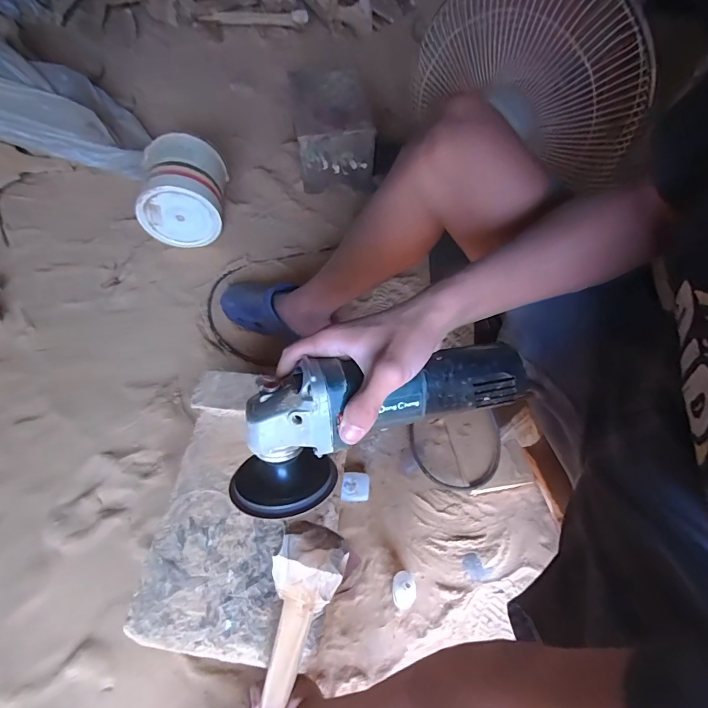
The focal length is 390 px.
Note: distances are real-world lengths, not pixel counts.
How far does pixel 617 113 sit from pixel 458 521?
617 mm

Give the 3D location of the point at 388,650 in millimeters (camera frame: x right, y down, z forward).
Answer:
(47, 399, 531)

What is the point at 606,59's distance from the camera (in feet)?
1.573

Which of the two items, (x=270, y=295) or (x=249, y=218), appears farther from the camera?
(x=249, y=218)

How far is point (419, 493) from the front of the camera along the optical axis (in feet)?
2.132

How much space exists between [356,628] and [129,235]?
3.152 ft

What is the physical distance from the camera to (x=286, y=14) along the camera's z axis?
4.645 ft

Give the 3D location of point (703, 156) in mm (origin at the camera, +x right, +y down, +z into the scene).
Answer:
(236, -134, 267)

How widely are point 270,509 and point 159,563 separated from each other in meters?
0.230

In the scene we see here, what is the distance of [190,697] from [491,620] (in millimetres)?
411

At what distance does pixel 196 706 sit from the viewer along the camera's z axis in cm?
49.7

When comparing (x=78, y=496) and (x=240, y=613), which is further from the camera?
(x=78, y=496)

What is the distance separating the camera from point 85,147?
3.114 feet

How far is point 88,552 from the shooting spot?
0.585m

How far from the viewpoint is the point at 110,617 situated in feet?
1.796

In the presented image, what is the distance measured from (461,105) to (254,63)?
127.0cm

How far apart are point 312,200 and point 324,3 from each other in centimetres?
104.1

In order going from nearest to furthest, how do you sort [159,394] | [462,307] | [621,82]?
[462,307], [621,82], [159,394]

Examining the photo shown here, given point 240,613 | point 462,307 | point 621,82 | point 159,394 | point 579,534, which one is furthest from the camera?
point 159,394

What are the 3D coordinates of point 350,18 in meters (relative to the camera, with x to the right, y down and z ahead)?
(-0.013, -1.275, 1.494)

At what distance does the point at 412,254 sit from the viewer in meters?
0.563

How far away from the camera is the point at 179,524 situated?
47.2cm
